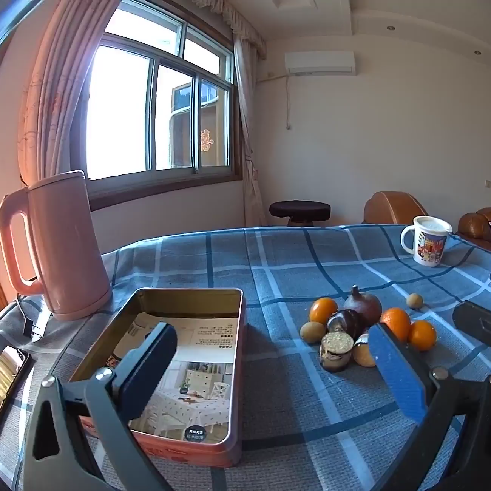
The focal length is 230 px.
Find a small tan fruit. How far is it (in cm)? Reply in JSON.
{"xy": [312, 331], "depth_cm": 24.7}
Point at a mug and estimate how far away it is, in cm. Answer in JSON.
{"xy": [432, 230], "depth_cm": 40.5}
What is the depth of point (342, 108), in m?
2.032
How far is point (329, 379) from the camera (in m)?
0.201
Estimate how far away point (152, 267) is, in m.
0.399
